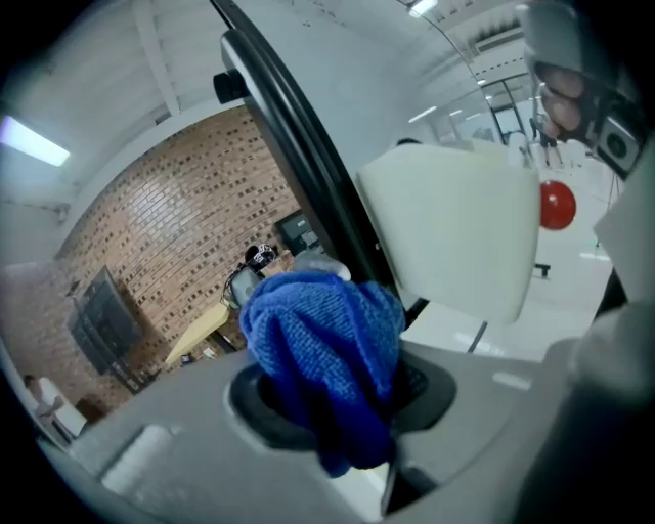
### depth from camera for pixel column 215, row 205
112.7 cm

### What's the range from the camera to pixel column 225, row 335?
124.5 cm

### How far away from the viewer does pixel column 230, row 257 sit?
124.9 cm

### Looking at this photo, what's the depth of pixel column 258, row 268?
106.5 cm

